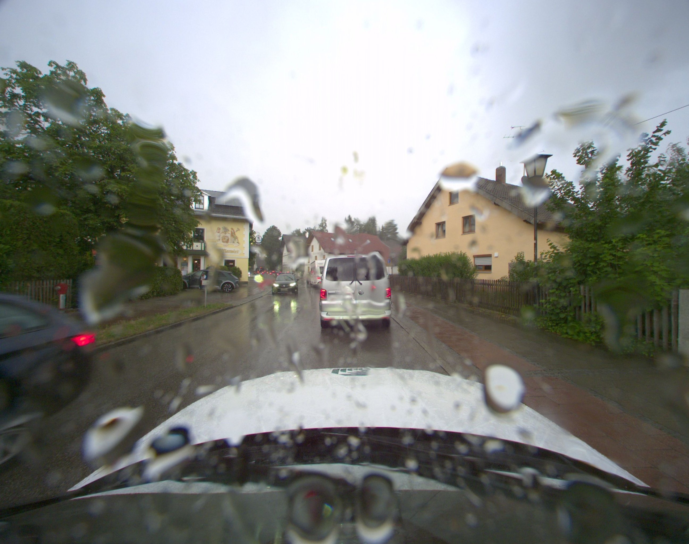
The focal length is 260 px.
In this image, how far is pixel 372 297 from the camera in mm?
6401

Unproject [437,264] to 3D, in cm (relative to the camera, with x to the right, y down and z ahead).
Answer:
(433, -30, 1268)

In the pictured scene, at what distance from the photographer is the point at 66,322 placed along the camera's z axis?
8.44 ft

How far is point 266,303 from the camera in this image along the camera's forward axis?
43.1 feet

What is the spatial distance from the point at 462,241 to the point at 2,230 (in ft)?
66.6

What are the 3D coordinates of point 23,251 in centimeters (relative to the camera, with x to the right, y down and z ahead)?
(-923, -52, 729)

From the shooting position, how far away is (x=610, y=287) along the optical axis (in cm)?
463

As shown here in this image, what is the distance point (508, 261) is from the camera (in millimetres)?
14618

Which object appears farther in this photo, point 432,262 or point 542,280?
point 432,262

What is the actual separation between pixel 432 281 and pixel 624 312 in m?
8.67

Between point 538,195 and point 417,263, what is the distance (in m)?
8.91

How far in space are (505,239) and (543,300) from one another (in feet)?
34.0

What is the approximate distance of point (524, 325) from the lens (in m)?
6.43

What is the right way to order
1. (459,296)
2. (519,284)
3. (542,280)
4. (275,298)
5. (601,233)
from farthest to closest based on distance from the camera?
(275,298) > (459,296) > (519,284) > (542,280) > (601,233)

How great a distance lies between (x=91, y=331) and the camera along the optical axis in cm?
274

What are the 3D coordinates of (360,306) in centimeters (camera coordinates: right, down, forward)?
(28, 87, 634)

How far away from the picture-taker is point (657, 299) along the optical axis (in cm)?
395

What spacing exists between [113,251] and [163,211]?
2.76m

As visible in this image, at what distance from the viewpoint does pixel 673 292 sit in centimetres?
383

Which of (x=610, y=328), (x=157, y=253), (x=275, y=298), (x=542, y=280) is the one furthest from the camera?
(x=275, y=298)

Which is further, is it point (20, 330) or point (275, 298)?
point (275, 298)

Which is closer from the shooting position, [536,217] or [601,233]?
[601,233]

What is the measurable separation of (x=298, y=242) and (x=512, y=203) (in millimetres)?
64763
